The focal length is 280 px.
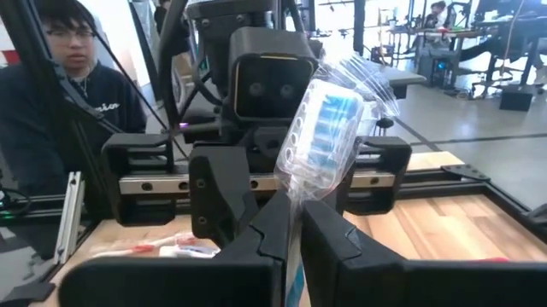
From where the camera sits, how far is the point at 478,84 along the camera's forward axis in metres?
3.77

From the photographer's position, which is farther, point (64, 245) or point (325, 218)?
point (64, 245)

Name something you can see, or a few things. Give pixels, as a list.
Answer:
- person (108,89)

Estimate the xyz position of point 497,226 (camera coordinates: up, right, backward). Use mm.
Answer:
(-111, 353, -428)

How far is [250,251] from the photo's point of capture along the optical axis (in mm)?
61

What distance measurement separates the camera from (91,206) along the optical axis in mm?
509

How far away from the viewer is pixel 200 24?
0.20 m

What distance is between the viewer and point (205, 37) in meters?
0.20

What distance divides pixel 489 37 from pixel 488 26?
0.17 meters

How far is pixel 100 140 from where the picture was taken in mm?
472

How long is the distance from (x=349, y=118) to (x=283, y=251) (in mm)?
62

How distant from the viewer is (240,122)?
178 mm

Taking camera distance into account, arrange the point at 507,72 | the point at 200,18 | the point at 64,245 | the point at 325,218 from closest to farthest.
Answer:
1. the point at 325,218
2. the point at 200,18
3. the point at 64,245
4. the point at 507,72

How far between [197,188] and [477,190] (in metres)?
0.55

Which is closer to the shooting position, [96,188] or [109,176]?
[109,176]

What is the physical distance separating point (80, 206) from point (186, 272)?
556 mm

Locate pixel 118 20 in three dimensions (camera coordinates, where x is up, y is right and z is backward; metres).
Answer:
(1.586, -1.792, -3.222)

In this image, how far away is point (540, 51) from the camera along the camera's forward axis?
135.99 inches
